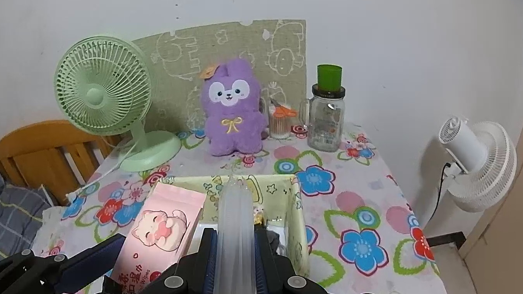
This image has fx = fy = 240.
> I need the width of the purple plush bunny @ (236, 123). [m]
Somewhere near 0.122 metres.
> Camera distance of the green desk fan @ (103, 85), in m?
I'd estimate 0.364 metres.
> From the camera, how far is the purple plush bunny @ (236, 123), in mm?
Looks like 500 millimetres.
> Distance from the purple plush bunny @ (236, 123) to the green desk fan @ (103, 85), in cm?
Roughly 28.3 centimetres.
